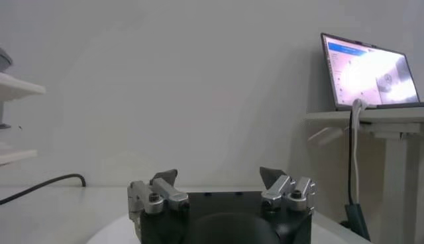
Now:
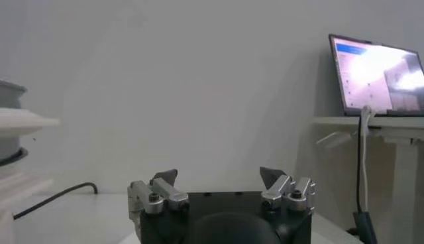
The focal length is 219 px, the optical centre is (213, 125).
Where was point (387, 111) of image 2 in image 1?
[377, 105]
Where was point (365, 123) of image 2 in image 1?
[356, 116]
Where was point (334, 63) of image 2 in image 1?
[326, 62]
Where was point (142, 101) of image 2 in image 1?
[134, 92]
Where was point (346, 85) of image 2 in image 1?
[338, 82]
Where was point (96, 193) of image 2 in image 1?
[84, 185]
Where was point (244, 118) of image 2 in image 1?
[237, 113]
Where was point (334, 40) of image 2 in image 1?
[326, 38]
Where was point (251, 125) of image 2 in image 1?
[244, 121]
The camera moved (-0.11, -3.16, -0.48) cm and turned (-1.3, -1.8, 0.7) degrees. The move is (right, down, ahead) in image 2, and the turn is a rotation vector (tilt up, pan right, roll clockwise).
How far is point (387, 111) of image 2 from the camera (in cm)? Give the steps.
In image 1: (377, 105)
Lens distortion: small
Corrected for the turn = (377, 105) rotated by (1.3, 1.8, -0.7) degrees = (388, 97)
Disparity in y = 97 - 111 = -14 px
Pixels from centre = 97 - 125 = -28 px
Depth = (focal length * move down - pixels from centre * move ahead) / disparity = (219 * (-3.16) - (-28) * (-0.48)) / (-14) = (-692.04 - 13.44) / (-14) = -705.48 / (-14) = 50.4 cm
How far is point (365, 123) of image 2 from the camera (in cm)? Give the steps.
In image 1: (356, 116)
Lens distortion: small
Corrected for the turn = (356, 116) rotated by (1.3, 1.8, -0.7) degrees = (366, 109)
Disparity in y = 109 - 123 = -14 px
Pixels from centre = 109 - 125 = -16 px
Depth = (focal length * move down - pixels from centre * move ahead) / disparity = (219 * (-3.16) - (-16) * (-0.48)) / (-14) = (-692.04 - 7.68) / (-14) = -699.72 / (-14) = 50.0 cm
